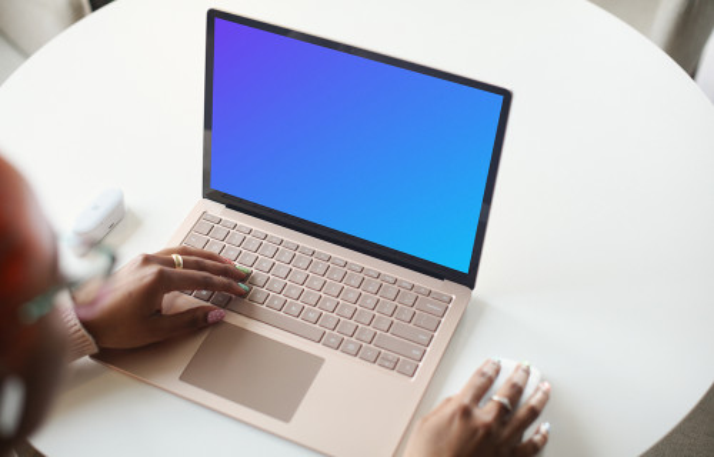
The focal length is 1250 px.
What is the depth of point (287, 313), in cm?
122.5
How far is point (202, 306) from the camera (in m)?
1.213
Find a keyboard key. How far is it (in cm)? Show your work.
Position in the image: (276, 320)
Edge pixels: (230, 303), (322, 336)
Size in the image = √((322 − 230)² + (336 − 303)²) = 98 px
Physical size ≈ 9.5 cm
Distance = focal length × physical size / size in the image = 1250 × 9.5 / 98 = 121.2 cm
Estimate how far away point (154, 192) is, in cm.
134.6
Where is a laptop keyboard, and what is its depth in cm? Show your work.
Position in the image: (323, 296)
Edge pixels: (186, 239), (431, 339)
Size in the image = √((431 − 186)² + (339 − 239)²) = 265 px
Physical size ≈ 26.2 cm
Distance = focal length × physical size / size in the image = 1250 × 26.2 / 265 = 123.6 cm
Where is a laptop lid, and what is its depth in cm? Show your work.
Position in the image: (352, 144)
Edge pixels: (206, 79), (489, 207)
Size in the image = √((489 − 206)² + (207 − 79)²) = 311 px
Physical size ≈ 30.5 cm
Distance = focal length × physical size / size in the image = 1250 × 30.5 / 311 = 122.6 cm
